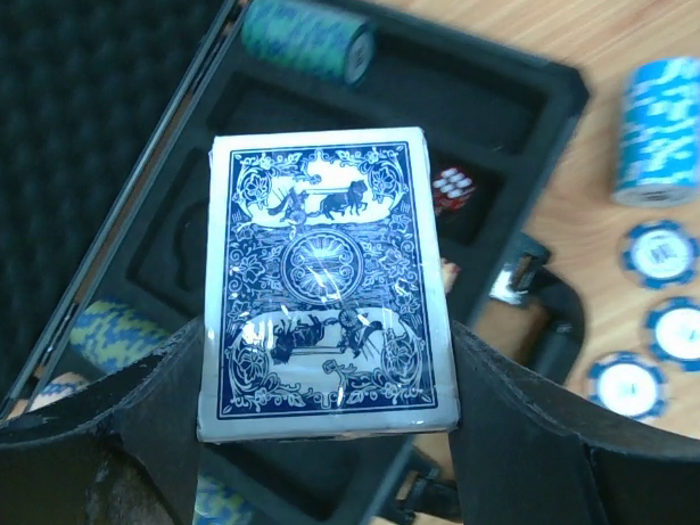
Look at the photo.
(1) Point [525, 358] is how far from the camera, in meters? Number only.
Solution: 0.277
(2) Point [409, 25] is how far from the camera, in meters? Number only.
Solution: 0.277
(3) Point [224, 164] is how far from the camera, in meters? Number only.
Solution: 0.149
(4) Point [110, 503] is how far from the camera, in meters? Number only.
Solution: 0.068
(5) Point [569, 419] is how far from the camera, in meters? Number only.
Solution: 0.077
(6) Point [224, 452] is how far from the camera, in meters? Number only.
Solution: 0.261
